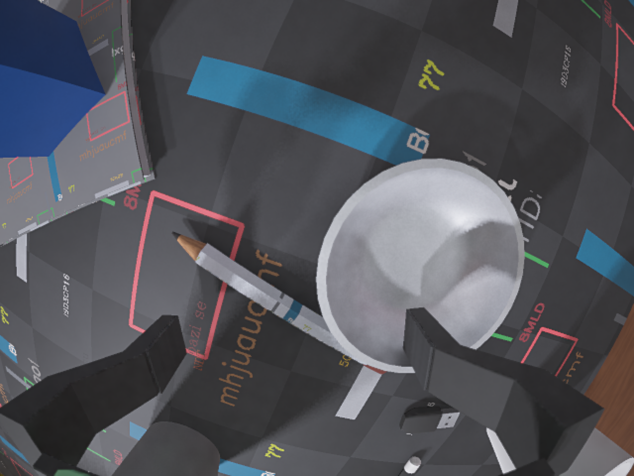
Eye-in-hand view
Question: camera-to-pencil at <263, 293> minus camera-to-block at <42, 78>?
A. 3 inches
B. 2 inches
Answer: B. 2 inches

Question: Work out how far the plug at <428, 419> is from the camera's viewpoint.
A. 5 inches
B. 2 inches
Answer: A. 5 inches

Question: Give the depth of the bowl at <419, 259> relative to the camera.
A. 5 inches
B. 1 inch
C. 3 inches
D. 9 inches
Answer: A. 5 inches

